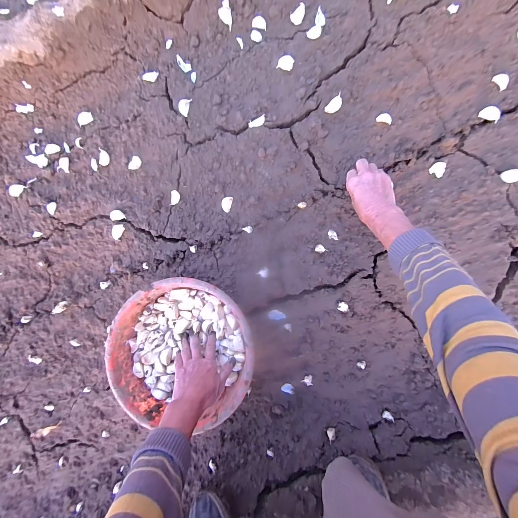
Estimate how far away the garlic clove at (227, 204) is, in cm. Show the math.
Edge pixels: (229, 196), (225, 212)
Real span ≈ 3.7 cm
Span in the image = sqrt((229 - 225)^2 + (212 - 196)^2) = 16 px
Focal length ≈ 260 px
Distance from the camera = focal length * real span / span in the image = 260 * 3.7 / 16 = 60.1 cm
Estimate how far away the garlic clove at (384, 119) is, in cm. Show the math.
Edge pixels: (375, 119), (392, 119)
Real span ≈ 3.3 cm
Span in the image = 392 - 375 = 17 px
Distance from the camera = focal length * real span / span in the image = 260 * 3.3 / 17 = 50.5 cm
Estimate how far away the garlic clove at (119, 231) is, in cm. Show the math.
Edge pixels: (118, 224), (118, 240)
Real span ≈ 3.7 cm
Span in the image = 240 - 224 = 16 px
Distance from the camera = focal length * real span / span in the image = 260 * 3.7 / 16 = 60.1 cm
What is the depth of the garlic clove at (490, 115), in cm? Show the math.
Edge pixels: (478, 114), (501, 114)
Real span ≈ 4.4 cm
Span in the image = 501 - 478 = 23 px
Distance from the camera = focal length * real span / span in the image = 260 * 4.4 / 23 = 49.7 cm
